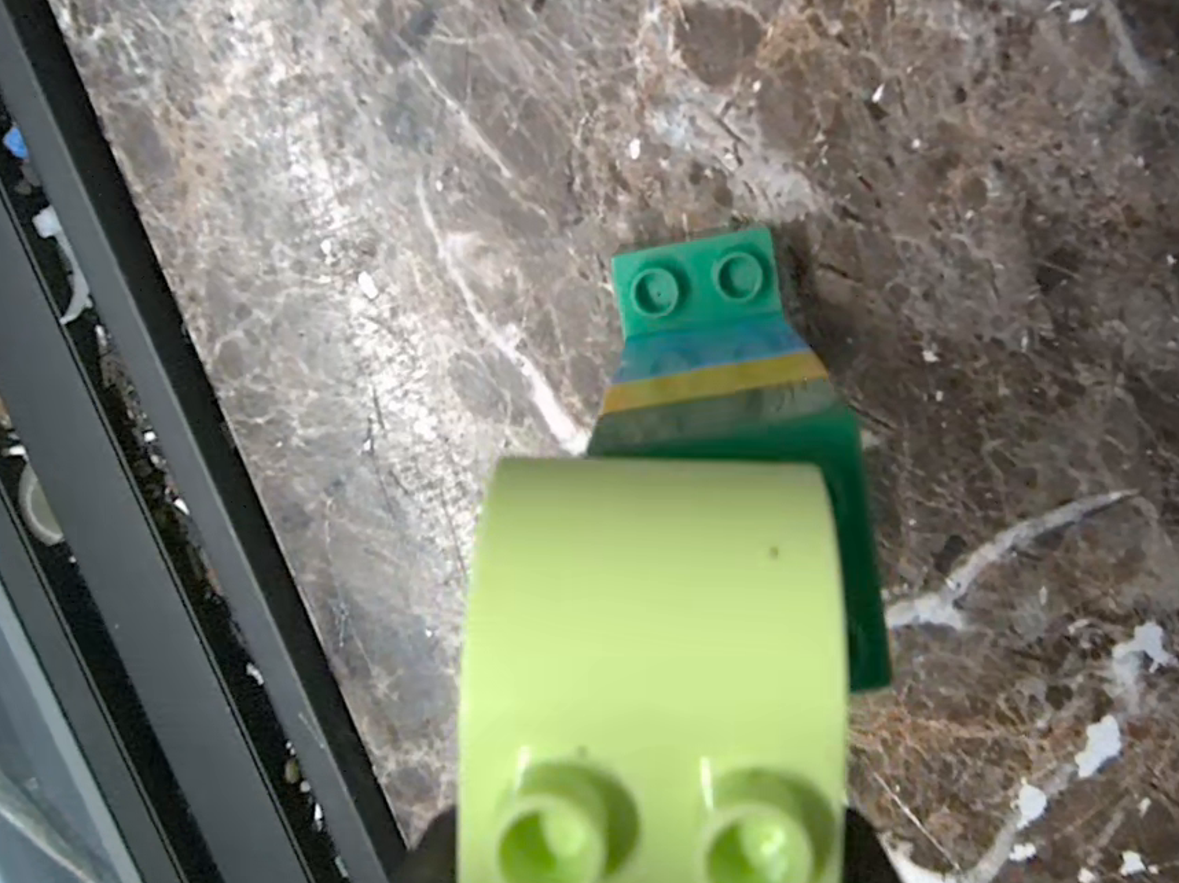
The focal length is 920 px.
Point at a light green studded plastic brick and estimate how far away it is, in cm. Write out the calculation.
Position in the image: (652, 777)
Edge pixels: (459, 783), (844, 791)
Span in the image = √((844 − 459)² + (791 − 783)²) = 385 px
True span ≈ 3.0 cm
Depth = focal length × true span ÷ span in the image = 920 × 3.0 ÷ 385 = 7.2 cm
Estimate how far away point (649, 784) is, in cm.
7.2
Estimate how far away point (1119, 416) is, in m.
0.198
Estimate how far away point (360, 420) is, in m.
0.206
